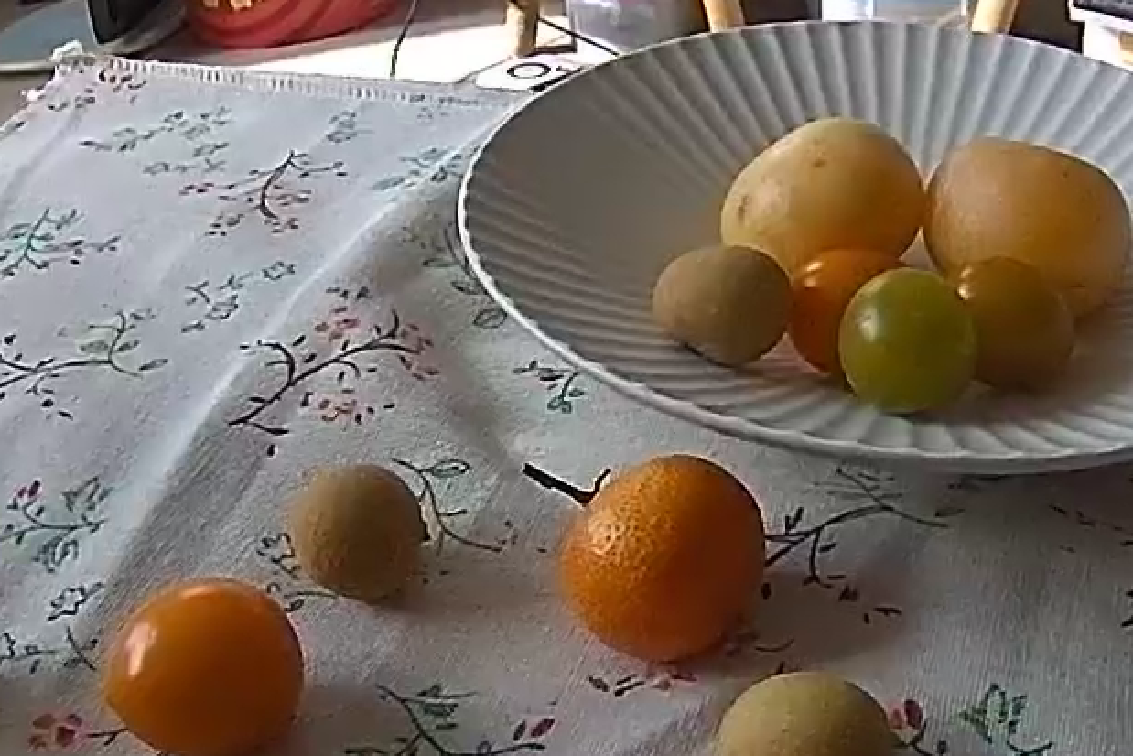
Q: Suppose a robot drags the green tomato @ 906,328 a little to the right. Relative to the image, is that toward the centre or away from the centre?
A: away from the centre
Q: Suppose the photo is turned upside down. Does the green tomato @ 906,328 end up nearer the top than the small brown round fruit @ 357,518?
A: no
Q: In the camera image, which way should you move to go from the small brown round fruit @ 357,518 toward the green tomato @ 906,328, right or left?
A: right
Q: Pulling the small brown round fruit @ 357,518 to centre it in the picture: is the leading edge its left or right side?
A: right
